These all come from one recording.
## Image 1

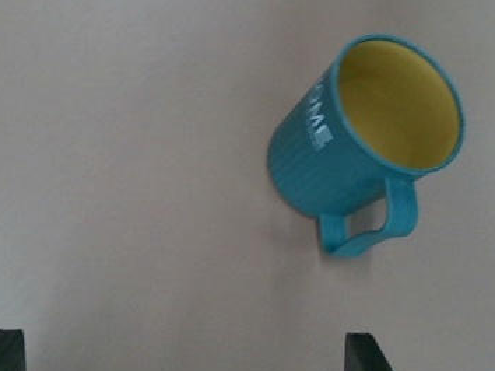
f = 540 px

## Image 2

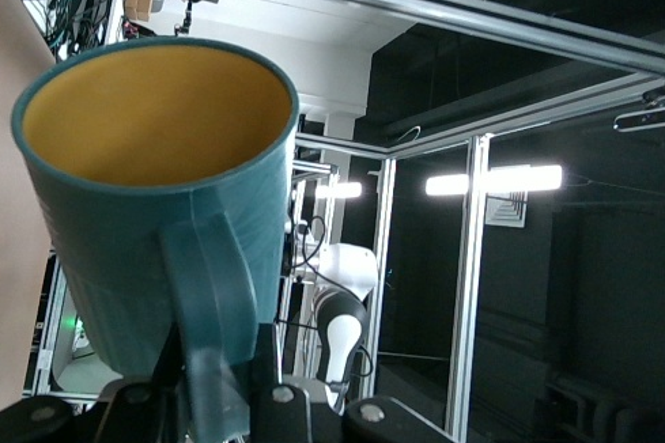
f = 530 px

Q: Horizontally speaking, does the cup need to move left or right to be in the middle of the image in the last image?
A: right
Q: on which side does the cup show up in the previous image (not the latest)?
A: right
